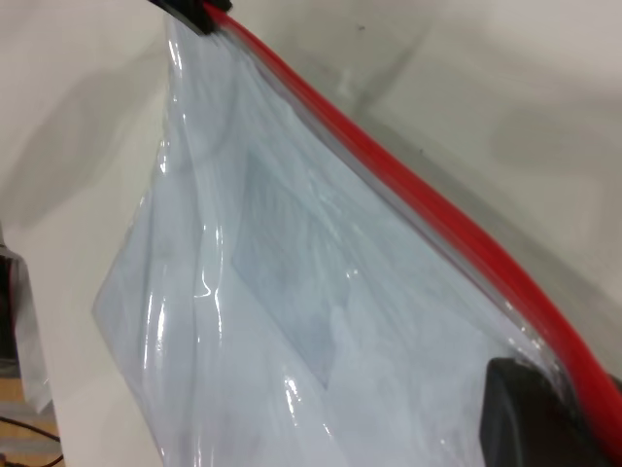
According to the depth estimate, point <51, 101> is 21 in from the camera.
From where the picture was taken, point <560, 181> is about 9 in away.
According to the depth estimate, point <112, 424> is 14 in from the camera.
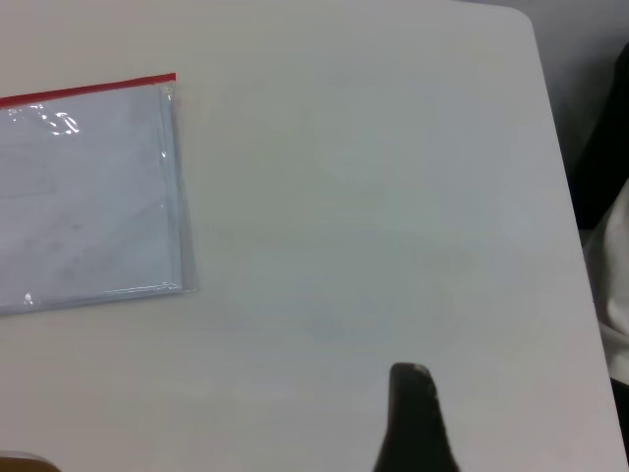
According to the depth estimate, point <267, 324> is 19 in from the camera.
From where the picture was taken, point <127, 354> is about 19 in away.
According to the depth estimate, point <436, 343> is 20 in from the camera.
